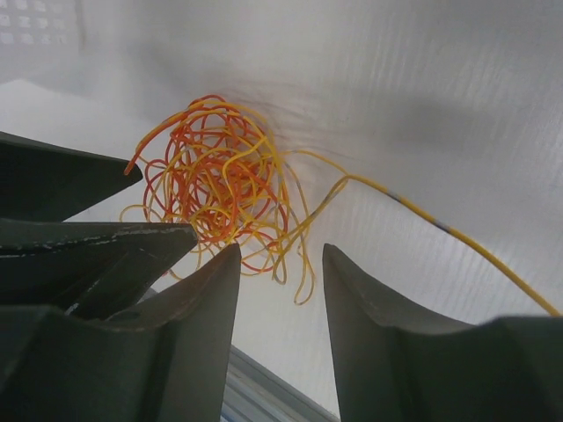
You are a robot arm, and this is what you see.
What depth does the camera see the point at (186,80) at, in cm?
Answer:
22.9 centimeters
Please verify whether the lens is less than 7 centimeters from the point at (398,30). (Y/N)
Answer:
N
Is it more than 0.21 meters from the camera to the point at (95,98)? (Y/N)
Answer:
Y
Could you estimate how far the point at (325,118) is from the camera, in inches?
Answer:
7.3 inches
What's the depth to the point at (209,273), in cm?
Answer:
10.6 centimeters
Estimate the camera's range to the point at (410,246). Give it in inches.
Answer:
7.2 inches
